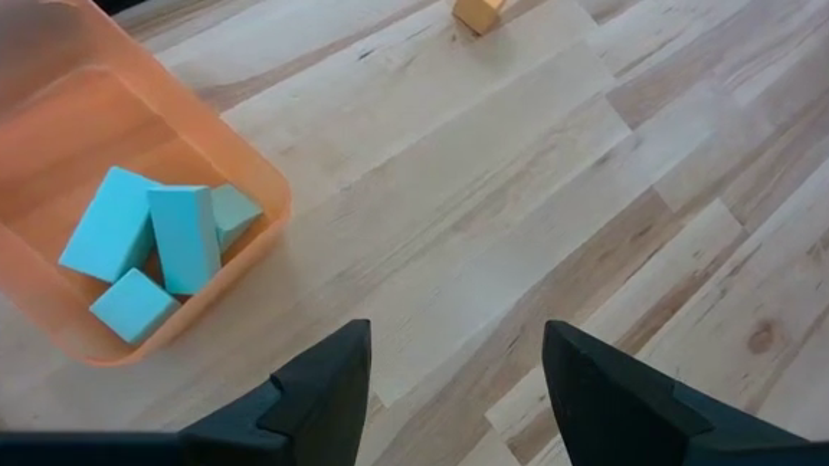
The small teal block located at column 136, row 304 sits twenty-one centimetres from the gripper's fingertips.
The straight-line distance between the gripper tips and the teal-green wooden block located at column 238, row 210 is twenty-two centimetres.
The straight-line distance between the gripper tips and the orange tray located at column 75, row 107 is thirty-two centimetres.
